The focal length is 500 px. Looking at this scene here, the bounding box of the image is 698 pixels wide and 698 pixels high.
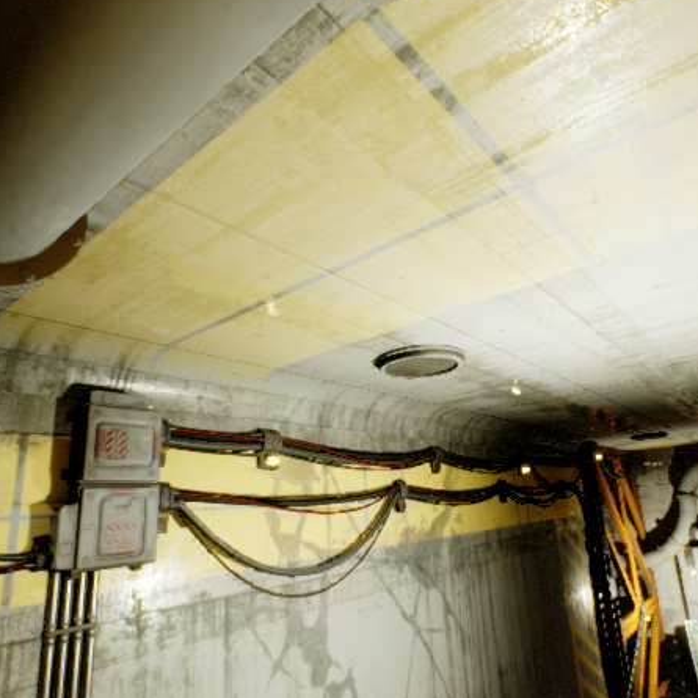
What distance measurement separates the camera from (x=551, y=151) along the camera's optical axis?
200 centimetres

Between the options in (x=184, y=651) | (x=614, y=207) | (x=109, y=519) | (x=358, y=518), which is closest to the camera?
(x=614, y=207)

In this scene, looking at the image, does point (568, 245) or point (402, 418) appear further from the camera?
point (402, 418)

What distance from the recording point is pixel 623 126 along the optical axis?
6.15 ft

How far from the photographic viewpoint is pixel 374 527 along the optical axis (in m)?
5.66

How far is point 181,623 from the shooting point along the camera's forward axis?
396 centimetres

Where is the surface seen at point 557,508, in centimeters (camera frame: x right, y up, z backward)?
(447, -343, -1014)

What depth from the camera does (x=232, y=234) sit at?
2548 millimetres

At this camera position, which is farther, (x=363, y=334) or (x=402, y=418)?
(x=402, y=418)

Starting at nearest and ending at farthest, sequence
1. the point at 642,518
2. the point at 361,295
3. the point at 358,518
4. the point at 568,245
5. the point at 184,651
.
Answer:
the point at 568,245, the point at 361,295, the point at 184,651, the point at 358,518, the point at 642,518

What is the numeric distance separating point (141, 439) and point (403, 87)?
10.6ft

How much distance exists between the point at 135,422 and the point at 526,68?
3.49m

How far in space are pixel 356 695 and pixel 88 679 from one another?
2.81m

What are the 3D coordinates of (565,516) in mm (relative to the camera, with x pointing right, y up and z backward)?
(4751, -3687, -10373)

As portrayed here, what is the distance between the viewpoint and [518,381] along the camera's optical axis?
18.9 feet

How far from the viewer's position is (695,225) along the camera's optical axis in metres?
2.55

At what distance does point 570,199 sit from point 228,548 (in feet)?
12.1

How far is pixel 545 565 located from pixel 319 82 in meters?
9.70

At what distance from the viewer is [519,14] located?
1.46m

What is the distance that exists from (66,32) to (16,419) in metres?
3.34

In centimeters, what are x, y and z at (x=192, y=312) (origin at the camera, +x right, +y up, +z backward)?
(-102, 23, -346)

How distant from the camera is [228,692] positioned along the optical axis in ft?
13.4

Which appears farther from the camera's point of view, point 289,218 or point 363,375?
point 363,375
